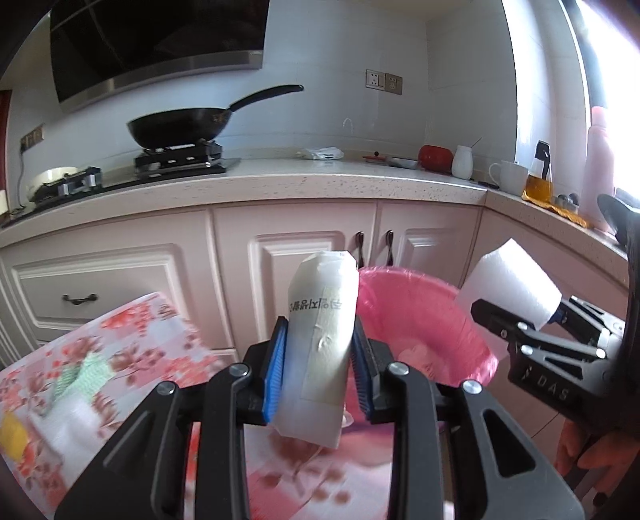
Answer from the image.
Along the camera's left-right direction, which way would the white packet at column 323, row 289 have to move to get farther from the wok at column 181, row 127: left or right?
Right.
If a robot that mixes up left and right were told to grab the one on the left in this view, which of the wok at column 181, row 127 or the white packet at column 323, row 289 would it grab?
The white packet.
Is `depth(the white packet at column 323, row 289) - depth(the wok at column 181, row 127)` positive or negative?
Negative.
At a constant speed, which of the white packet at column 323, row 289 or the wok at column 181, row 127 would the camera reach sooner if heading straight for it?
The white packet.
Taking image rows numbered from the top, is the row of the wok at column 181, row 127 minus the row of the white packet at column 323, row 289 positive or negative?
Negative.
